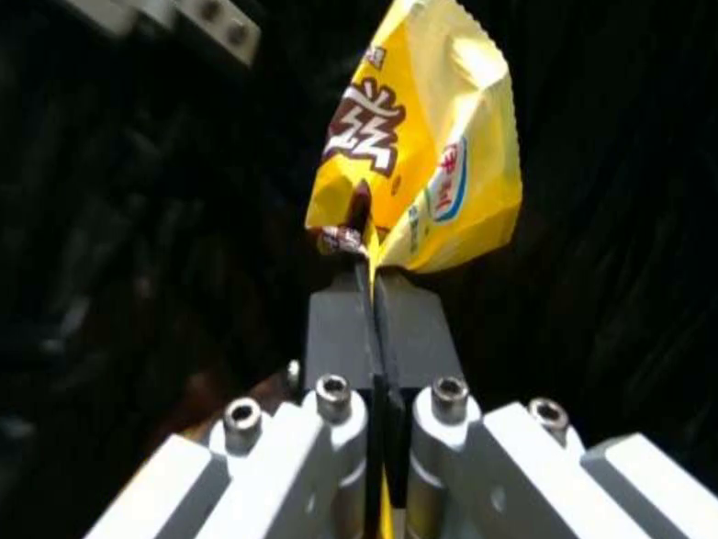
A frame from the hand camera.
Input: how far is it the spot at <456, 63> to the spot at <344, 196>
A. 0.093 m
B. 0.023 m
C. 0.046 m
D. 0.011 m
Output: C
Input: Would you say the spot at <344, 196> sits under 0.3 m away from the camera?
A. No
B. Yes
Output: B
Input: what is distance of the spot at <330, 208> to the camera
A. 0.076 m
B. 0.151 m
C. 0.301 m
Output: B
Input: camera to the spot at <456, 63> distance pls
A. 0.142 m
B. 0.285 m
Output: A
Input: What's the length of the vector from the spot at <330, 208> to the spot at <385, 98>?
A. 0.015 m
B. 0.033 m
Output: B
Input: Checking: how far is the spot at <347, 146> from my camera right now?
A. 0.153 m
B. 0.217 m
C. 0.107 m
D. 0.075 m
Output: A
